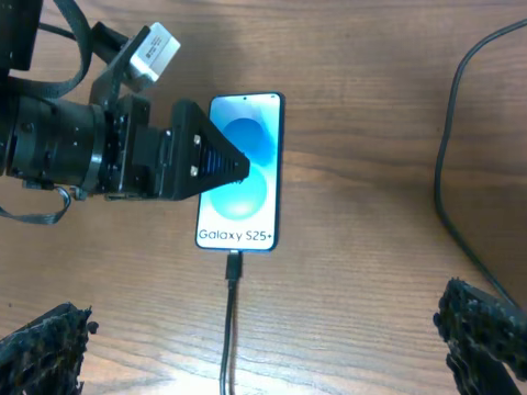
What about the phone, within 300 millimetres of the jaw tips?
yep
